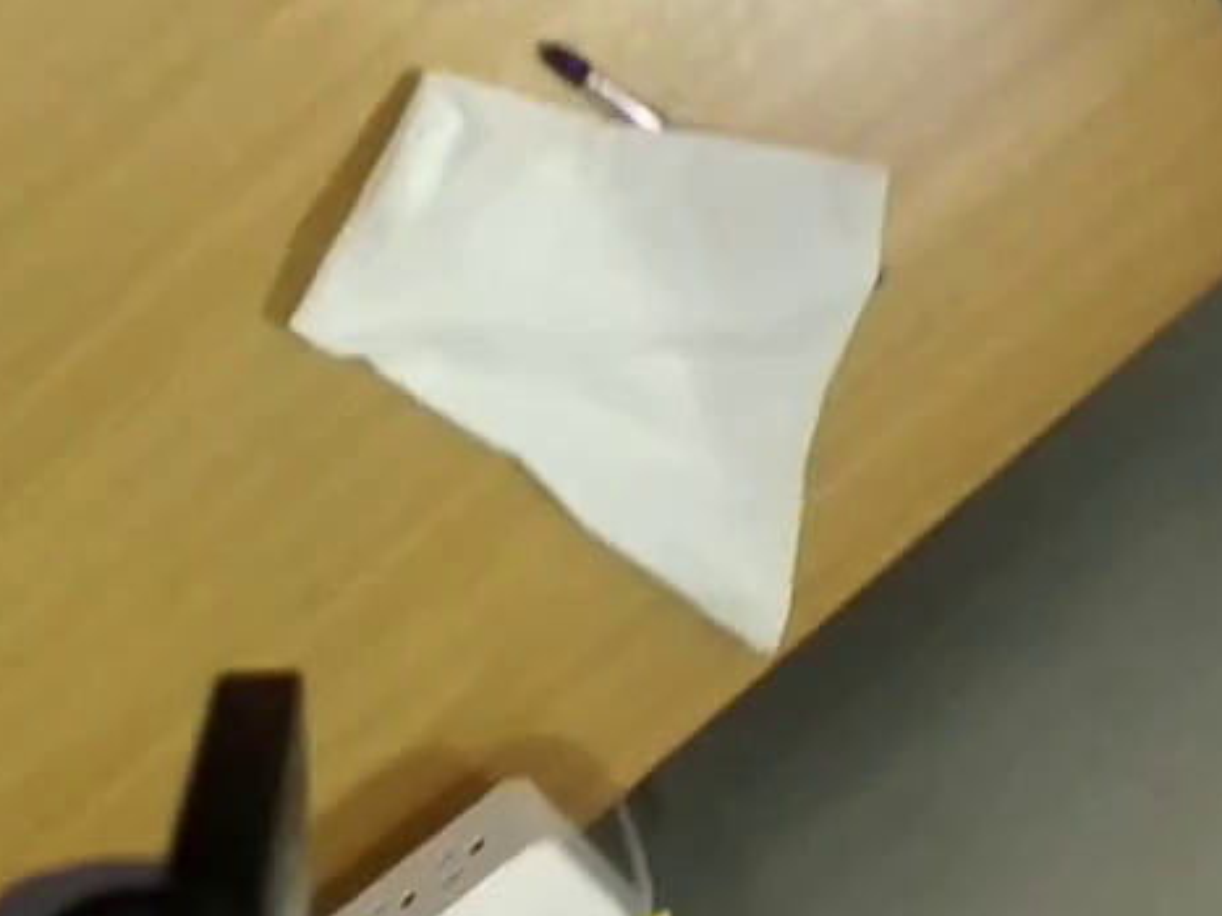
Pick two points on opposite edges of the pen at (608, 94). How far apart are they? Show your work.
True span ≈ 4.9 cm
Opposite edges: (539, 43), (659, 132)
Apparent span = √((659 − 539)² + (132 − 43)²) = 149 px
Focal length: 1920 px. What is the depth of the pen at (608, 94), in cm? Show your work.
Distance = focal length × true span / apparent span = 1920 × 4.9 / 149 = 63.1 cm
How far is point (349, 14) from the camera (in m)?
0.601
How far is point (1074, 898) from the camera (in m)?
0.661
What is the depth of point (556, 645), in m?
0.699
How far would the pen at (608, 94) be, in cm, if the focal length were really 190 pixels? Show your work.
Distance = focal length × true span / apparent span = 190 × 4.9 / 149 = 6.2 cm
